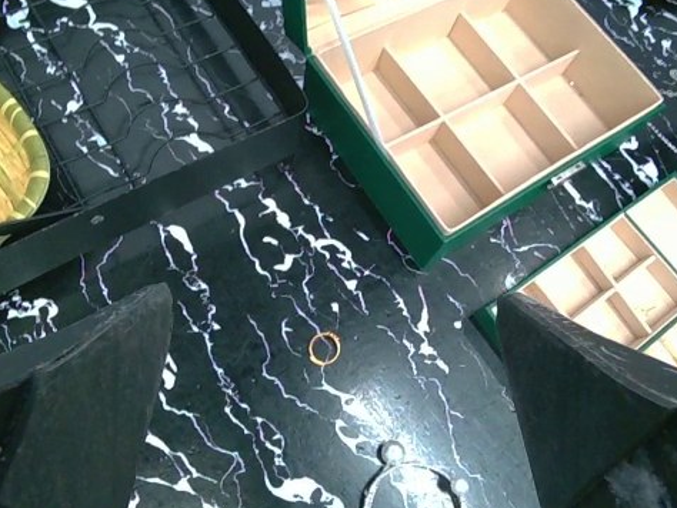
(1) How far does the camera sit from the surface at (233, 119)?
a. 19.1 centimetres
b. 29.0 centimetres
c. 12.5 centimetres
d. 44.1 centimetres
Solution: d. 44.1 centimetres
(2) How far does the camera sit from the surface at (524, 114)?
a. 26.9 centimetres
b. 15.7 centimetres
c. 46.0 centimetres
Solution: c. 46.0 centimetres
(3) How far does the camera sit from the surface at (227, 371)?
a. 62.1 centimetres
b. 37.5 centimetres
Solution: b. 37.5 centimetres
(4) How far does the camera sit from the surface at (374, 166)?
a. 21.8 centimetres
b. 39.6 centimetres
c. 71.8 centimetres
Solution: b. 39.6 centimetres
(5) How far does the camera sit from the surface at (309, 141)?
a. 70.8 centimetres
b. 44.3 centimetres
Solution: b. 44.3 centimetres
